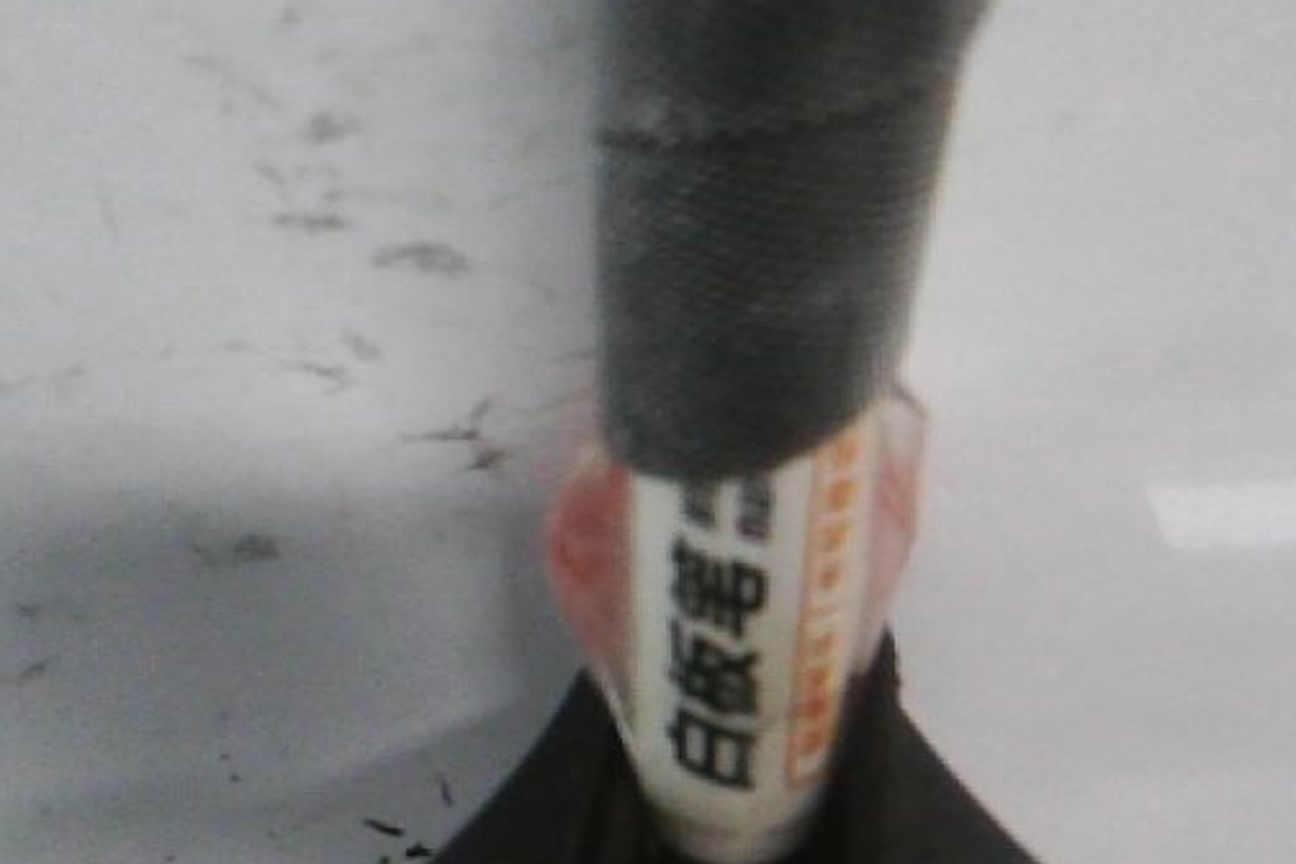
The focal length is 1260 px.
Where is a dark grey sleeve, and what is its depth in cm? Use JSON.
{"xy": [777, 50], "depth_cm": 7.2}
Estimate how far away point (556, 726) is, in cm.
10.5
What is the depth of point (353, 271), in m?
0.098
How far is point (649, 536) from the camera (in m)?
0.088
